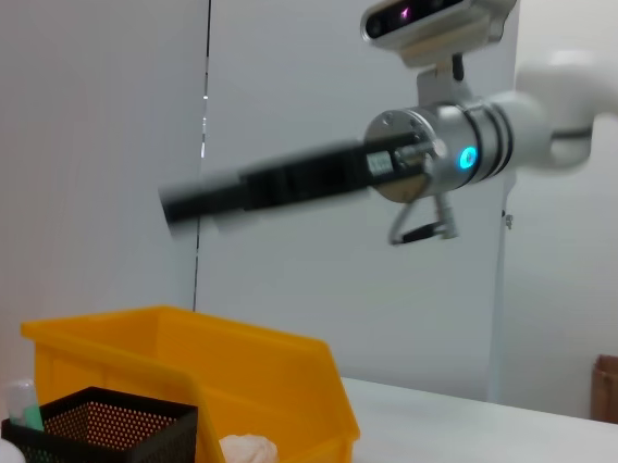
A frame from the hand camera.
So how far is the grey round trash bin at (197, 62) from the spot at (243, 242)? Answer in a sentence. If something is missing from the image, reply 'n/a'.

n/a

Where in the image do you see a yellow bin, and how far from the camera (in centimeters)? If something is missing from the image, reply 'n/a'.

(276, 386), 51.9 cm

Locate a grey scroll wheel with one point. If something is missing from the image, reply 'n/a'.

n/a

